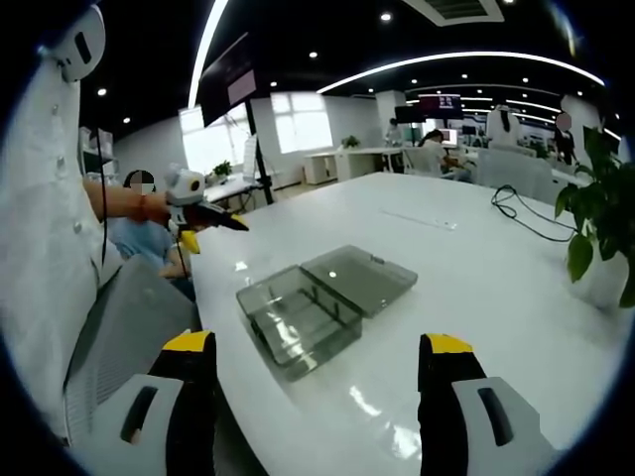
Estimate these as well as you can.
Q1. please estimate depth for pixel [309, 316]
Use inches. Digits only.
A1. 12

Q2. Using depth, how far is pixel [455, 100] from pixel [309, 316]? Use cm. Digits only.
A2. 293

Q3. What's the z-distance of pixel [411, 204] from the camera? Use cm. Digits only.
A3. 66

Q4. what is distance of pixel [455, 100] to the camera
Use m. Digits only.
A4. 1.74

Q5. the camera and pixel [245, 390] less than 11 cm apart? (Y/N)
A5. N

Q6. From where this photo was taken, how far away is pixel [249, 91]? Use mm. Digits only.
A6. 695

